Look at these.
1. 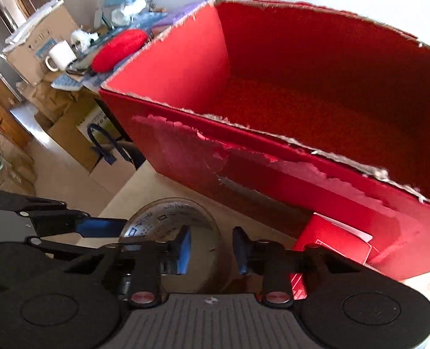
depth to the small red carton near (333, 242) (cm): 11.7
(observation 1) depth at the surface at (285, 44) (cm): 23.8
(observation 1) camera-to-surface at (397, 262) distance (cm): 12.3
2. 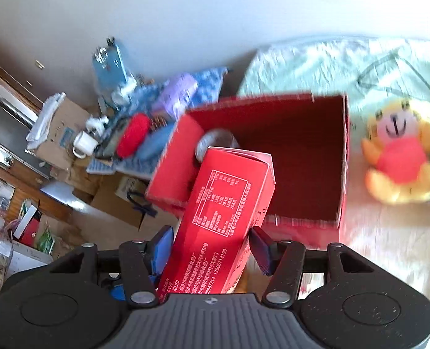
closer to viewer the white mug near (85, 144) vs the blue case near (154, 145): blue case
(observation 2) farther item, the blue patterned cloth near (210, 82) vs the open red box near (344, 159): blue patterned cloth
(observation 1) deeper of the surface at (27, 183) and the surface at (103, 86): surface at (27, 183)
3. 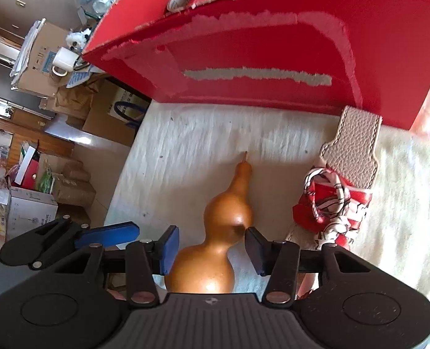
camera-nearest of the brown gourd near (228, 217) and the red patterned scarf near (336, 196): red patterned scarf
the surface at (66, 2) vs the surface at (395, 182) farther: surface at (66, 2)
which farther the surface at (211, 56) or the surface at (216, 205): surface at (216, 205)
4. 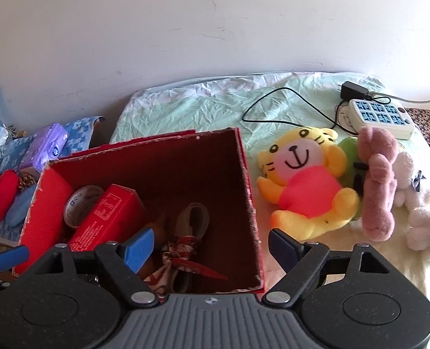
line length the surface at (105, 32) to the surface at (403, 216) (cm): 80.3
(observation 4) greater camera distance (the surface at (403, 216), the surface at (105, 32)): surface at (105, 32)
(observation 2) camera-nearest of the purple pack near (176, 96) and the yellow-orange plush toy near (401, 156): yellow-orange plush toy
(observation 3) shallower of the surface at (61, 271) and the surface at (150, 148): surface at (61, 271)
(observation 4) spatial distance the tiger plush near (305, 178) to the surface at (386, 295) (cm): 25.8
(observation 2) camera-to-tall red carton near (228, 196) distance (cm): 12.6
